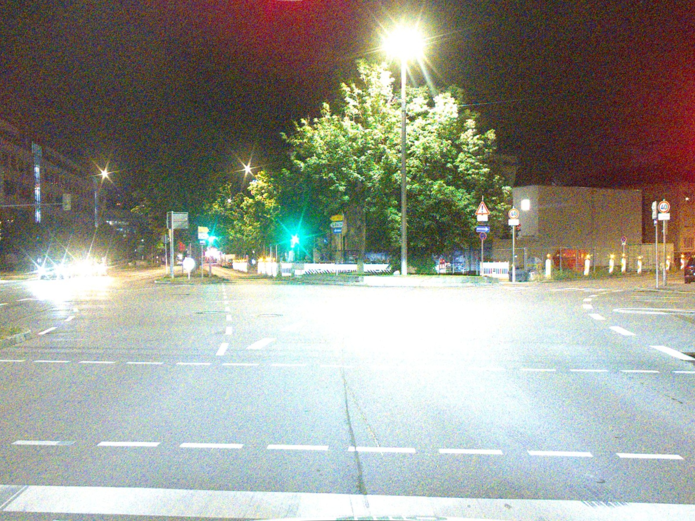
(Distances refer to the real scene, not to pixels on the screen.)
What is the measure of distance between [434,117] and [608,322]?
28847 millimetres

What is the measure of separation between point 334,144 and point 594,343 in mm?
30169

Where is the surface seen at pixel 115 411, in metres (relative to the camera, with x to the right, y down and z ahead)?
(-2.32, 1.44, 7.06)

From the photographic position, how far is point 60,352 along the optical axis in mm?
11332

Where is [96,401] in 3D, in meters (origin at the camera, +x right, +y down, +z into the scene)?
(-2.66, 1.43, 7.49)

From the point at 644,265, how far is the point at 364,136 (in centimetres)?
3944

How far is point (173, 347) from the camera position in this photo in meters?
11.9

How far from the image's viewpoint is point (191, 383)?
8529mm

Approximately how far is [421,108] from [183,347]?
109 ft

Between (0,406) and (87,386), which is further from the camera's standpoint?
(87,386)

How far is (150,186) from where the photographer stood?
5889cm

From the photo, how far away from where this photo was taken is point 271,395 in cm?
774

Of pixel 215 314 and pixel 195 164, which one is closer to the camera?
pixel 215 314

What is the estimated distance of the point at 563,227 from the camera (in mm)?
75055

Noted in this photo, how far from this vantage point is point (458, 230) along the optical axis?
43092mm

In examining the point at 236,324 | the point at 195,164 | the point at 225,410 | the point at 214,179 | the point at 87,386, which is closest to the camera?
the point at 225,410

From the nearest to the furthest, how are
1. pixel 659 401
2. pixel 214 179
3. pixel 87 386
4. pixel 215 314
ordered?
pixel 659 401
pixel 87 386
pixel 215 314
pixel 214 179

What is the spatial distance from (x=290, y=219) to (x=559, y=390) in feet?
158

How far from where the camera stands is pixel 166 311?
20095 millimetres

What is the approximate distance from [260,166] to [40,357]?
181 ft

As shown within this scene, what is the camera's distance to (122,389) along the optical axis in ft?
26.3

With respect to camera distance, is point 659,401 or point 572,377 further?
point 572,377

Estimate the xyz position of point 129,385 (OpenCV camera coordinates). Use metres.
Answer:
(-2.60, 1.42, 8.40)
